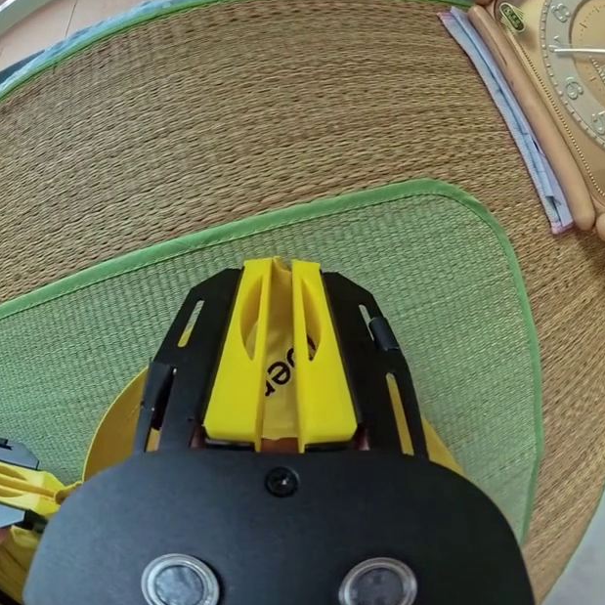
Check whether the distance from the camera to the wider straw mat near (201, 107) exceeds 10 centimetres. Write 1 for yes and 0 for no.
1
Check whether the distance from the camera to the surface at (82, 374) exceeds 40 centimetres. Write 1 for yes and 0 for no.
0
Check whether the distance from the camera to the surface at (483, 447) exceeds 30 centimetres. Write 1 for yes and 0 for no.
0
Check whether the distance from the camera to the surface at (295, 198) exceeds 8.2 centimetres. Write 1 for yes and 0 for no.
1
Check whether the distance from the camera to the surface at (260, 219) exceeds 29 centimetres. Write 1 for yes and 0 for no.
0
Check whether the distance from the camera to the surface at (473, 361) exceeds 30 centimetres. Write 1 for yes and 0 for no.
0
